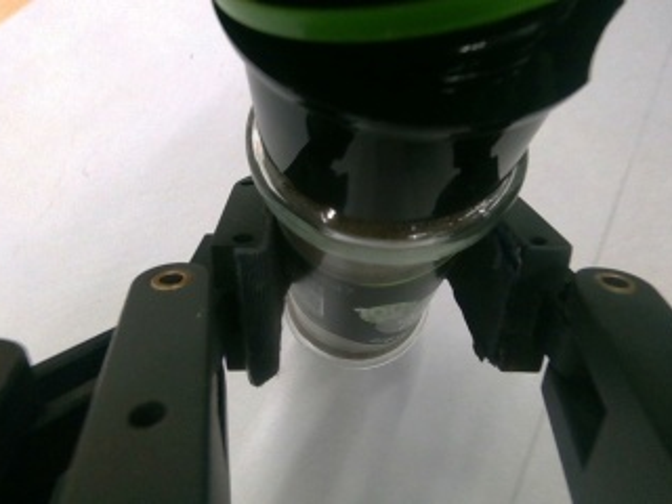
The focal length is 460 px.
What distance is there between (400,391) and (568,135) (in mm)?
134

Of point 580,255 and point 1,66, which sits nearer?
point 580,255

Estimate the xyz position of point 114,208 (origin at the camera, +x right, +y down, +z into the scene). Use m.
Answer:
(-0.087, -0.017, 0.178)

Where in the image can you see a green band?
(387, 17)

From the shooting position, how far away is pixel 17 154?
7.46 inches

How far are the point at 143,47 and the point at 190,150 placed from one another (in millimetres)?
70

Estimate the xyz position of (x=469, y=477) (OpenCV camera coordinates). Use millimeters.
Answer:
(40, 68, 136)

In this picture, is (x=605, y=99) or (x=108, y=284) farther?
(x=605, y=99)

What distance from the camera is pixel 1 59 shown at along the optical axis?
8.46 inches

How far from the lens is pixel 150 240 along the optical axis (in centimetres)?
17.2

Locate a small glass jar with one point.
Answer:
[387,211]

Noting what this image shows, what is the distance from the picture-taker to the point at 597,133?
0.647 feet

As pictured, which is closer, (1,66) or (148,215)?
(148,215)

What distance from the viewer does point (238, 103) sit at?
204mm

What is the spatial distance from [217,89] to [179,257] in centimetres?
8.6

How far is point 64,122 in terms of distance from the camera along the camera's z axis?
0.648ft

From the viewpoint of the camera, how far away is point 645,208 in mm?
179

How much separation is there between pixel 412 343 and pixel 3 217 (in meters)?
0.16

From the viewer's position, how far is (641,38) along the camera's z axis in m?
0.23
